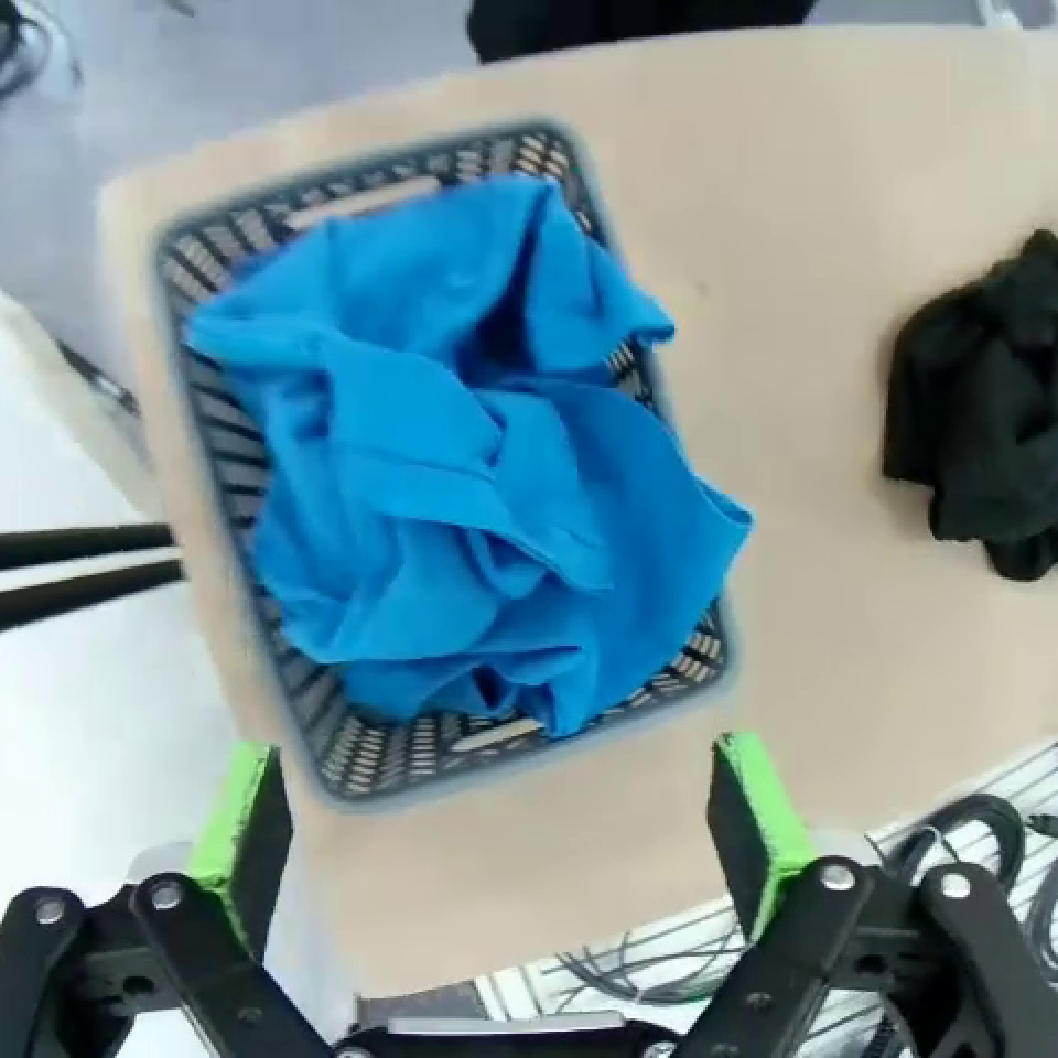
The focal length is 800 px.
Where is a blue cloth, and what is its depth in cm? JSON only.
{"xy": [461, 552], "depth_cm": 32.8}
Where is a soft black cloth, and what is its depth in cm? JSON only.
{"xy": [1015, 369], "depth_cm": 45.2}
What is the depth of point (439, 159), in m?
0.369
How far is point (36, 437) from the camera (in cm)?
111.9
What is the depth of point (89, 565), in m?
0.530
